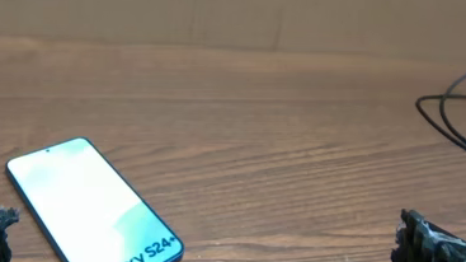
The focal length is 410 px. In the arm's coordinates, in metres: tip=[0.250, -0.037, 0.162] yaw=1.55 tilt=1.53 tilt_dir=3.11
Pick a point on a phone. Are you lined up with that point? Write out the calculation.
Phone: pixel (117, 244)
Spot straight below the gripper: below the image
Gap right in the image ≈ -0.035 m
Gap up in the image ≈ 0.137 m
Image right, in the arm's axes = (cos(yaw), sin(yaw)) = (cos(1.55), sin(1.55)) = (0.021, 1.000)
Image up, in the arm's axes = (-sin(yaw), cos(yaw)) = (-1.000, 0.021)
Move = gap right × image right + gap up × image up = -0.035 × (0.021, 1.000) + 0.137 × (-1.000, 0.021) = (-0.138, -0.032) m
Target = tip + move = (0.250, -0.037) + (-0.138, -0.032) = (0.112, -0.069) m
Distance to move = √((-0.138)² + (-0.032)²) = 0.142 m
Lined up (within 0.02 m)? 0.142 ≥ 0.02, so no
